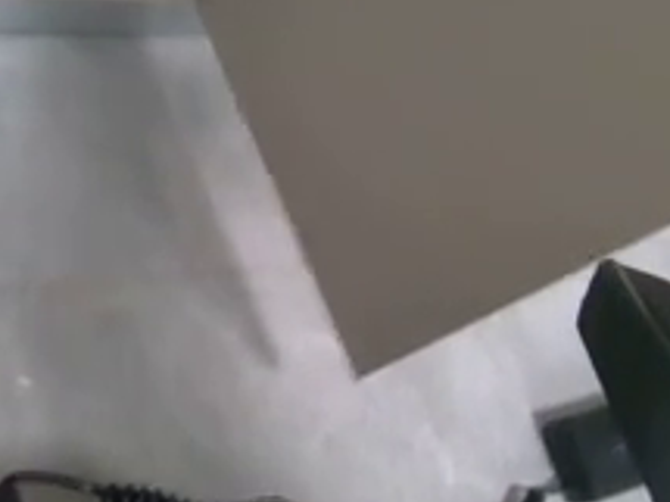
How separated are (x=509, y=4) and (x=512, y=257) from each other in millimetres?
161

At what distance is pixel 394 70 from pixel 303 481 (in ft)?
1.334

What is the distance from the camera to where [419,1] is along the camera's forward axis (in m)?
0.743

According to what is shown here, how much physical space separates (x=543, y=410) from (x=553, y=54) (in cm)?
58.2

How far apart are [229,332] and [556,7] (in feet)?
1.510

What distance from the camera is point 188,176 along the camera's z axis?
1.027 meters

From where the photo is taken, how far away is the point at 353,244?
0.842 metres

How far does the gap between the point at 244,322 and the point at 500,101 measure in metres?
0.392

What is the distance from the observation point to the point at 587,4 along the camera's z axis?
642 mm

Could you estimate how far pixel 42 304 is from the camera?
0.896 meters

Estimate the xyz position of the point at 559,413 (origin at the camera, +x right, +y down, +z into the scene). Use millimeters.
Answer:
(239, 180, 1171)

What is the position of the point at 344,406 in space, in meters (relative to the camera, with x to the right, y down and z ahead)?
(0.006, 0.156, 1.029)

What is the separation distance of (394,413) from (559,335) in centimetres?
24.9

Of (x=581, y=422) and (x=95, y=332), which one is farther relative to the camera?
(x=581, y=422)

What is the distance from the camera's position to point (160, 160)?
101.8cm

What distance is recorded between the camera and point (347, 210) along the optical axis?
0.841 m

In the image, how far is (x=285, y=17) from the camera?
0.861 m

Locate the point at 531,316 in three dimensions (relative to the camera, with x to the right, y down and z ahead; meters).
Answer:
(0.212, 0.076, 1.198)

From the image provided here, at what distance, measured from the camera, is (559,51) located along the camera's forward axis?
0.663m
